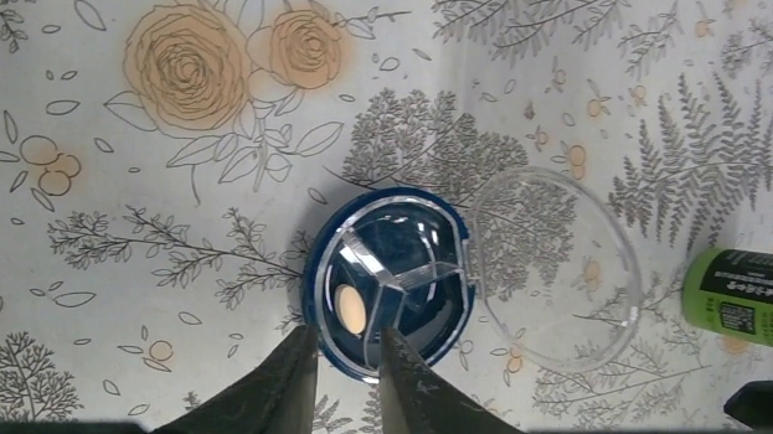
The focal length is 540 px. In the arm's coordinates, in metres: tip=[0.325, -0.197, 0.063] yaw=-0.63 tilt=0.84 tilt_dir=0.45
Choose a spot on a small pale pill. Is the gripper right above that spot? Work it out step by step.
Small pale pill: pixel (349, 299)
Spot straight below the gripper: (279, 301)
Offset right in the picture ~ 0.023 m
Offset up in the picture ~ 0.001 m
Picture right, in the arm's axes = (cos(yaw), sin(yaw)) = (cos(-0.63), sin(-0.63)) = (0.808, -0.589)
Picture up, in the arm's axes = (-sin(yaw), cos(yaw)) = (0.589, 0.808)
Move = offset right * picture right + offset up * picture up = 0.023 * (0.808, -0.589) + 0.001 * (0.589, 0.808) = (0.019, -0.013) m
Target = tip + move = (0.325, -0.197) + (0.019, -0.013) = (0.344, -0.210) m
Length of the move = sqrt(0.019**2 + (-0.013)**2) = 0.023 m
Lined up (within 0.02 m)? 0.023 >= 0.02, so no
